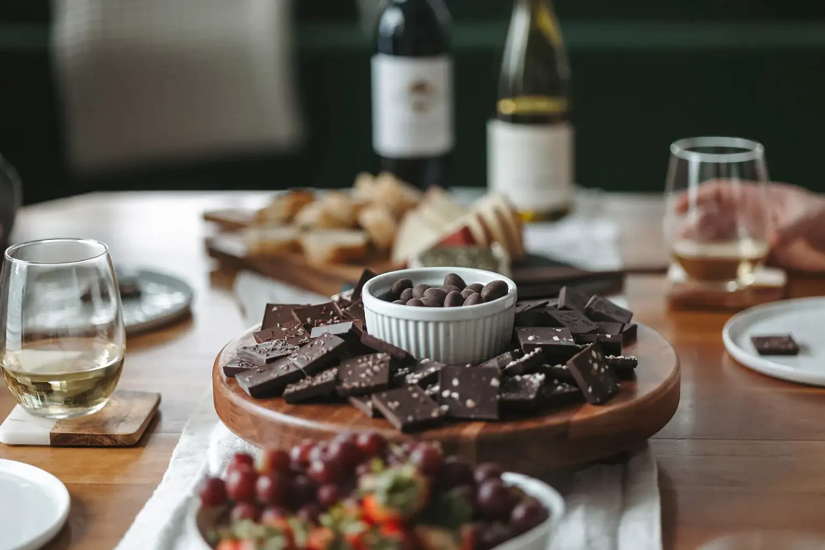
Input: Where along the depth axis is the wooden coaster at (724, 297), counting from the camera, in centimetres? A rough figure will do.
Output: 124 centimetres
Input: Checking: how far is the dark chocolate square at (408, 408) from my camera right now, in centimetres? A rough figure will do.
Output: 88 centimetres
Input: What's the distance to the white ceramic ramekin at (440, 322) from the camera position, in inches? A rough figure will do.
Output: 37 inches
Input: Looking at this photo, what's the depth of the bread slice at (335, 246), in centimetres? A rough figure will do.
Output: 134 centimetres
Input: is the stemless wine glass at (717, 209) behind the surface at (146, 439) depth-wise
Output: yes
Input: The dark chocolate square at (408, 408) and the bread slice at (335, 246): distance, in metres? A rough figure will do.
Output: 0.47 metres
